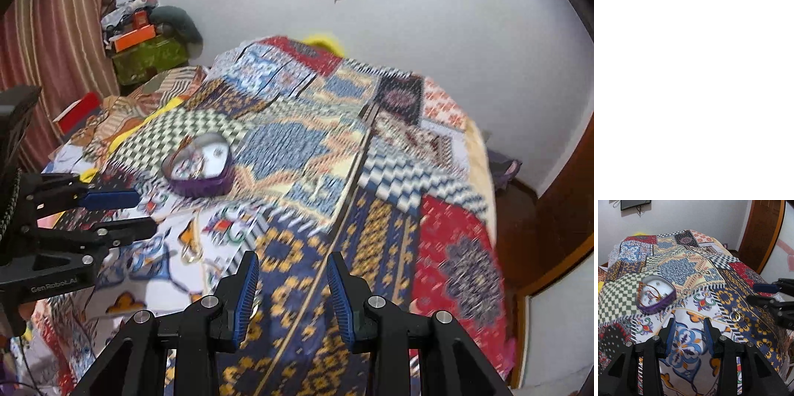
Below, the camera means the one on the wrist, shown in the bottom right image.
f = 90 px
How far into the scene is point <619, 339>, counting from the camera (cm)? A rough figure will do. ~14 cm.
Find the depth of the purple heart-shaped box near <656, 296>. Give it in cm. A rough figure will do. ~20 cm.
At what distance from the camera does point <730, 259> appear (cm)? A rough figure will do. ~37 cm.
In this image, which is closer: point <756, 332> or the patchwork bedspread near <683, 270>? Point <756, 332>.
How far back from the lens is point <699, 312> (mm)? ~175 mm.
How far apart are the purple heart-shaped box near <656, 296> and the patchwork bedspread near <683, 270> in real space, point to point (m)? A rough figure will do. ~0.13 m.
